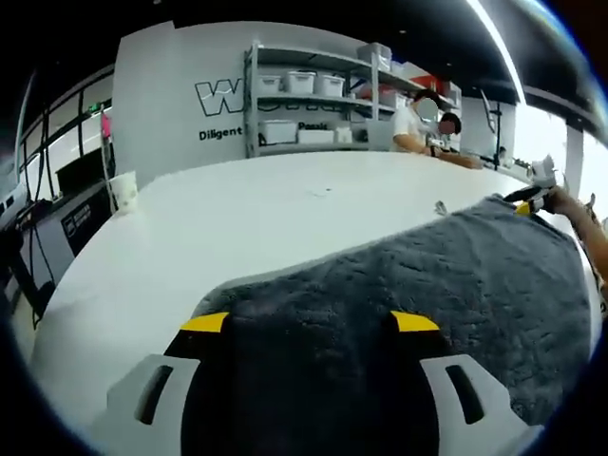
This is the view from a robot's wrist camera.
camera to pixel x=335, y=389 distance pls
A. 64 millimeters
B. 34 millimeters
A
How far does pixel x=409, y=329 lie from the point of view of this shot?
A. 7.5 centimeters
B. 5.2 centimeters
A
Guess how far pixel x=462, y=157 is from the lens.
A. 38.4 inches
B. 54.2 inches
A
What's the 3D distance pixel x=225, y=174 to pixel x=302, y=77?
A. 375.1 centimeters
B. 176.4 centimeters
B
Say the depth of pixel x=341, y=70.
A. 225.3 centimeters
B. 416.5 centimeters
A
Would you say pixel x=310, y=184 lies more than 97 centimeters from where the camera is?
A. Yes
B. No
B
